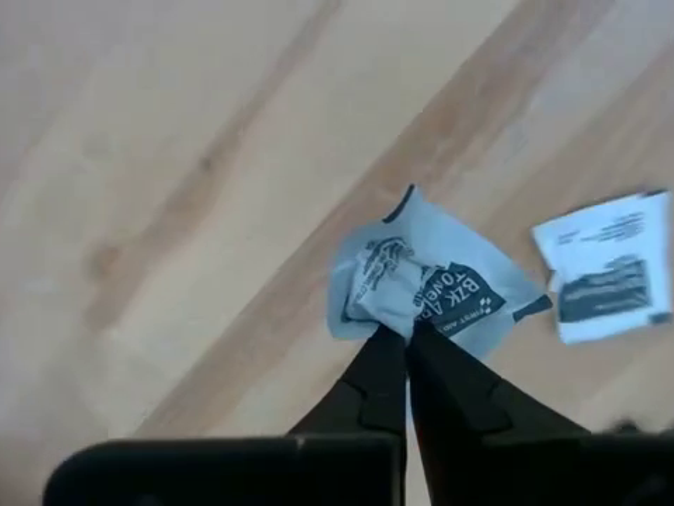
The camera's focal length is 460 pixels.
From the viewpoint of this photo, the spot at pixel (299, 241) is 16.6 centimetres away.
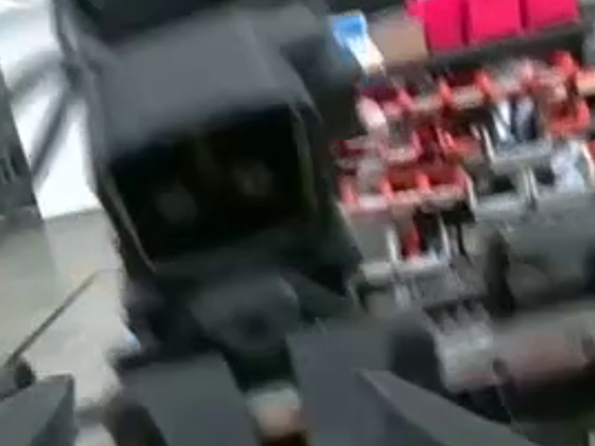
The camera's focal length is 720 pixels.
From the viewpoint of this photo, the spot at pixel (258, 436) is 15.5 centimetres away.
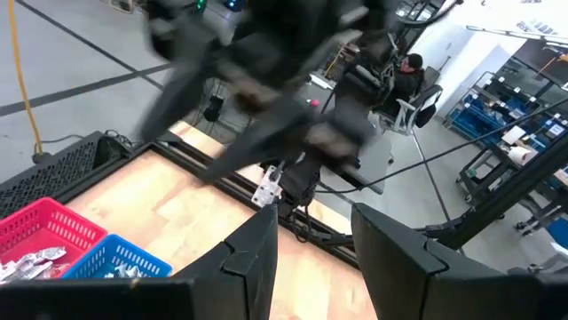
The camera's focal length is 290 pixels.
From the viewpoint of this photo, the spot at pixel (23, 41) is 215.5 centimetres away.
